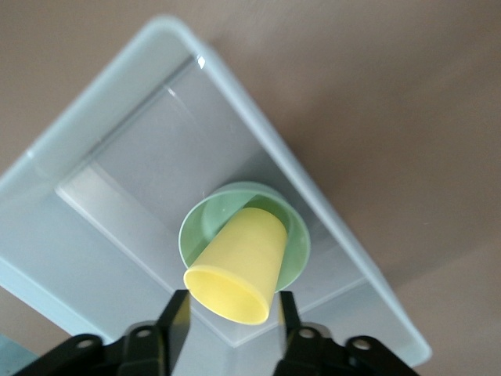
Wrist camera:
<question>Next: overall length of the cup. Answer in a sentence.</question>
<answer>A ruler laid along the cup would read about 101 millimetres.</answer>
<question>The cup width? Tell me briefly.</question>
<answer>The breadth of the cup is about 62 millimetres.</answer>
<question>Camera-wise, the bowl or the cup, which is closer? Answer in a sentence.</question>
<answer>Comparing how far the bowl and the cup are from the camera, the nearer is the cup.</answer>
